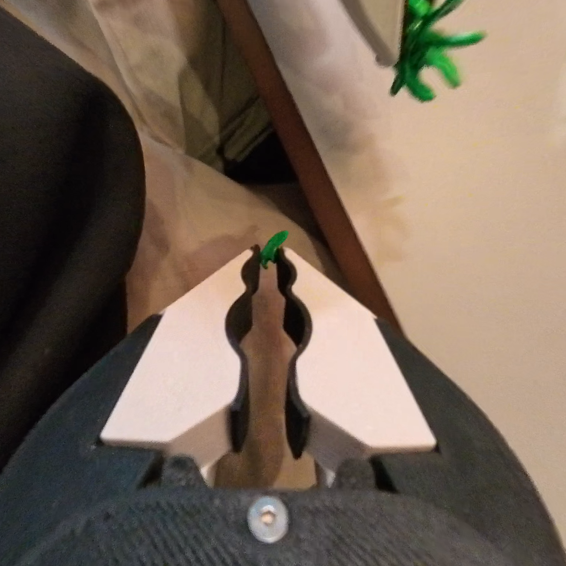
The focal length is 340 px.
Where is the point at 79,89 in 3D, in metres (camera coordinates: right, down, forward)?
(-0.067, -0.064, 0.110)

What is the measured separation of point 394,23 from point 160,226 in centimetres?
13.2

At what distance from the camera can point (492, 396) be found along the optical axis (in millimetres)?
137

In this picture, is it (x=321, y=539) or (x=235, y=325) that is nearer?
(x=321, y=539)

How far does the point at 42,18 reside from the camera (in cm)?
18.2

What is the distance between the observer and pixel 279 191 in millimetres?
211

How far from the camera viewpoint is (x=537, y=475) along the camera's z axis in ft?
0.439

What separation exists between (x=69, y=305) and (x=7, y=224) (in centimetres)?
3.0

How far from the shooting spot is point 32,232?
8.7 centimetres

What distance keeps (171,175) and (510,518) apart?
0.629 ft

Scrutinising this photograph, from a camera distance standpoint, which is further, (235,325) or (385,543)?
(235,325)

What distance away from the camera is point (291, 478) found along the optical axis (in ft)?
0.555

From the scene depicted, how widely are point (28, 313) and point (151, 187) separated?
106mm

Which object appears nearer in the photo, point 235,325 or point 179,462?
point 179,462

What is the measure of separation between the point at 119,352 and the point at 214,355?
0.023 meters

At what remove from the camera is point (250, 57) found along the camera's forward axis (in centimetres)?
17.2

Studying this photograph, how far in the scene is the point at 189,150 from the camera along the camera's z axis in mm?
257

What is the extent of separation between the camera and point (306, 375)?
0.255 feet

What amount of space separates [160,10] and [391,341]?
0.243 m

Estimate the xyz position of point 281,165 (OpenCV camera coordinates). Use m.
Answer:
(-0.003, -0.109, 0.315)

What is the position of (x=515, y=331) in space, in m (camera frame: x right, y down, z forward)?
(0.094, 0.019, 0.144)
